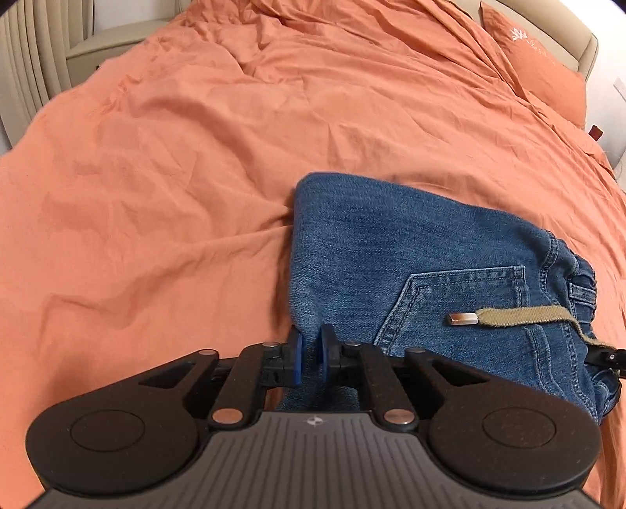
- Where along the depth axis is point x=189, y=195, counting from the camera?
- Close to 19.8 centimetres.
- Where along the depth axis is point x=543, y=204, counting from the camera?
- Close to 32.7 centimetres.
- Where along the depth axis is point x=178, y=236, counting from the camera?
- Close to 17.7 centimetres.
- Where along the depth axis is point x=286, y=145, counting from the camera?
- Close to 24.5 centimetres.
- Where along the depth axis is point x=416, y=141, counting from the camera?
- Close to 30.9 centimetres.
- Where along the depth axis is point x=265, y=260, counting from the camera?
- Close to 18.0 centimetres.
